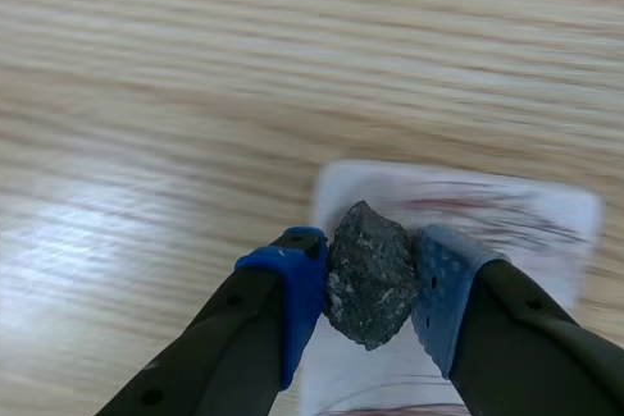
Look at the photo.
How wide is the dark grey mineral from the gripper's point of view? Approximately 2.5 centimetres.
How far is the dark grey mineral from where the picture was taken? That's 12.8 centimetres.
